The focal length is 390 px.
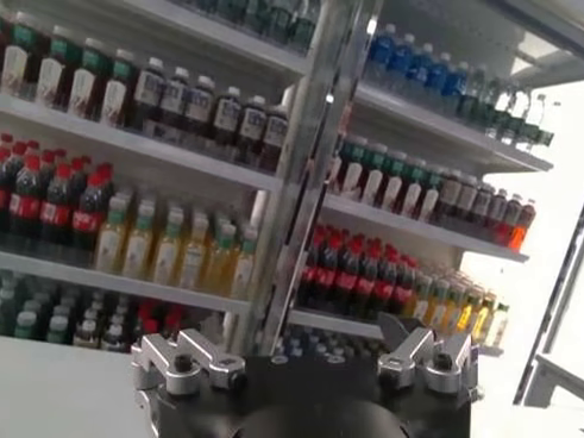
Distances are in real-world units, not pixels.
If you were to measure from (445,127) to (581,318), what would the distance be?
75.47 inches

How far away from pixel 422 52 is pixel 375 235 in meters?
0.681

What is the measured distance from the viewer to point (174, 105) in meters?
1.017

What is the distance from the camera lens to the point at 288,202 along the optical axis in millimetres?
1066

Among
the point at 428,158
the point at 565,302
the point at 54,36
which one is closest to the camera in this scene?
the point at 54,36

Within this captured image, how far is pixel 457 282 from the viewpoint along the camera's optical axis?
1.405 metres

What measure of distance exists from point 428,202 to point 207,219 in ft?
2.350

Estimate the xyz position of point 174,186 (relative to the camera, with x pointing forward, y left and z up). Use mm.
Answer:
(1329, 404, 111)

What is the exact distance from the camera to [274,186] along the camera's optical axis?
1.096 m

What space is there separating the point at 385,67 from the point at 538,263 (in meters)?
1.409

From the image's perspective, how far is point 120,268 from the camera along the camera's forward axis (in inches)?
39.69

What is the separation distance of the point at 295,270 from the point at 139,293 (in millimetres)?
412

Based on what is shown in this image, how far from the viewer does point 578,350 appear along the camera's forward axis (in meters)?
2.427

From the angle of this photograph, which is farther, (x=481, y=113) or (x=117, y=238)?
(x=481, y=113)

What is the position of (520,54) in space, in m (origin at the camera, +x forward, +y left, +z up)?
(1.562, -0.887, 0.640)

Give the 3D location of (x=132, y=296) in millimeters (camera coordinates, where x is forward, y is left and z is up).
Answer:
(1184, 492, -240)

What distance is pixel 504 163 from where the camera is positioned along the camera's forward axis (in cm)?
156.9

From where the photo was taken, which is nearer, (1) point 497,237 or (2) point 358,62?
(2) point 358,62

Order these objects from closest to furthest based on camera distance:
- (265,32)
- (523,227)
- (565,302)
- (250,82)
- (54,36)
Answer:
1. (54,36)
2. (265,32)
3. (250,82)
4. (523,227)
5. (565,302)

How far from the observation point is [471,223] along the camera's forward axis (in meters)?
1.396

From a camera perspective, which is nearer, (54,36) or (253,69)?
(54,36)

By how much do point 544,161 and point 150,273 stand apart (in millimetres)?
1405

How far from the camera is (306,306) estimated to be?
1200mm
